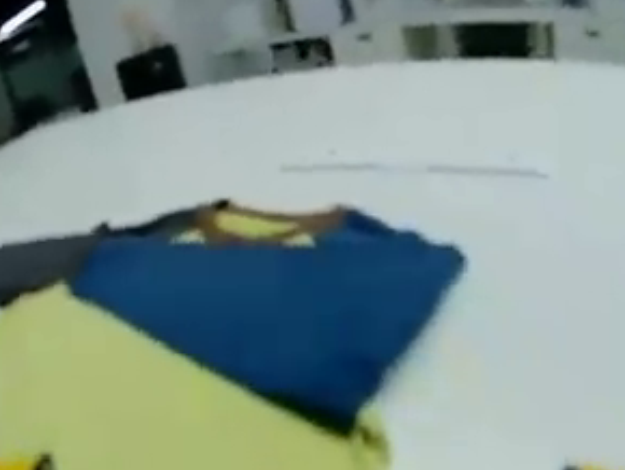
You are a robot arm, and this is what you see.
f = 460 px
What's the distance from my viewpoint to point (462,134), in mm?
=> 512 mm.
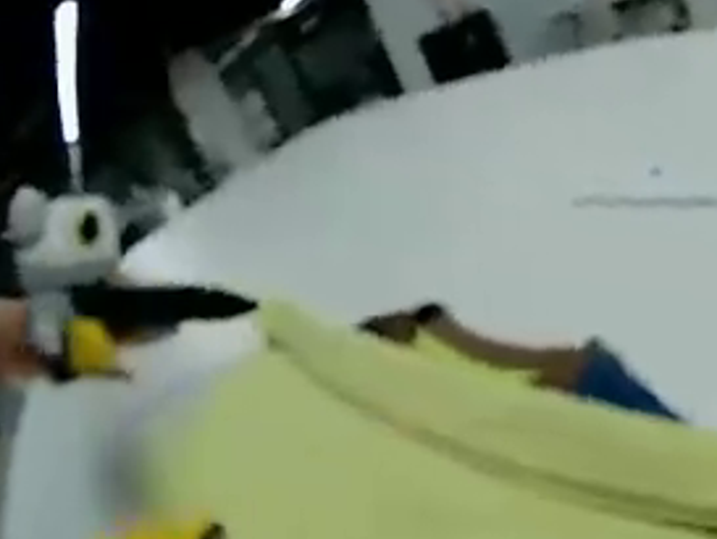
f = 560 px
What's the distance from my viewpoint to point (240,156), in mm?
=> 6148 mm.
